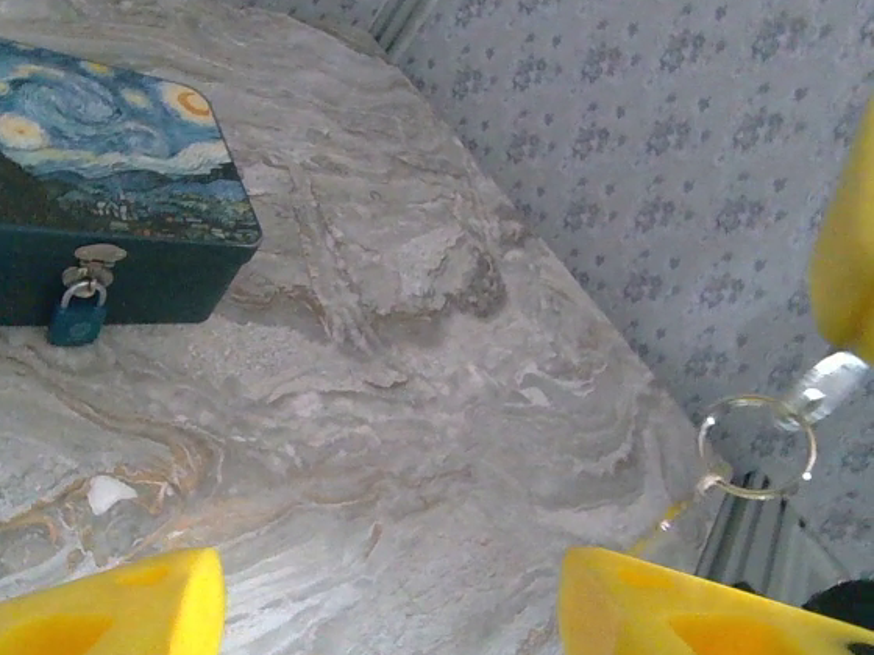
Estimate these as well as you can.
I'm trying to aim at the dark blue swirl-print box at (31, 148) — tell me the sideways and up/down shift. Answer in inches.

Translate 6.4 inches to the left and 1.3 inches up.

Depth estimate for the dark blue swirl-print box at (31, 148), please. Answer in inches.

Its depth is about 11.1 inches.

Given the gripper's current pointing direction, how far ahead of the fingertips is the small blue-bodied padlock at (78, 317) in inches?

8.3 inches.

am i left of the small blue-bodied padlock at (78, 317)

No.

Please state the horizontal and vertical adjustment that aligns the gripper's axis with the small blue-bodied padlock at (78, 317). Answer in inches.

The alignment correction needed for the small blue-bodied padlock at (78, 317) in the gripper's own frame is 6.0 inches to the left and 1.9 inches down.

